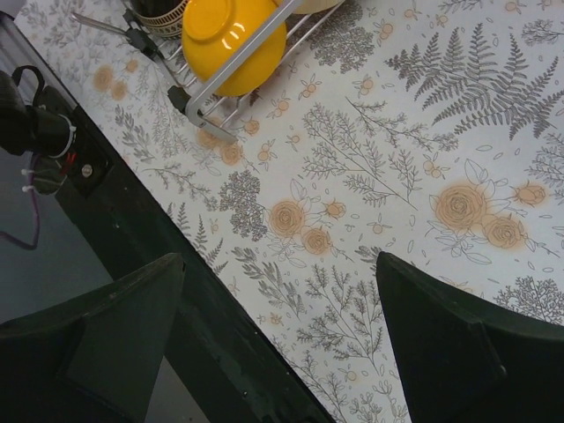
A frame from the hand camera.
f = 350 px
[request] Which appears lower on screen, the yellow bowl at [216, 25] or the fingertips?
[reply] the fingertips
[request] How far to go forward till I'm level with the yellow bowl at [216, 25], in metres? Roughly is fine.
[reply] ~0.25 metres
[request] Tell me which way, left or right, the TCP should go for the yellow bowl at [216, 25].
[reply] left
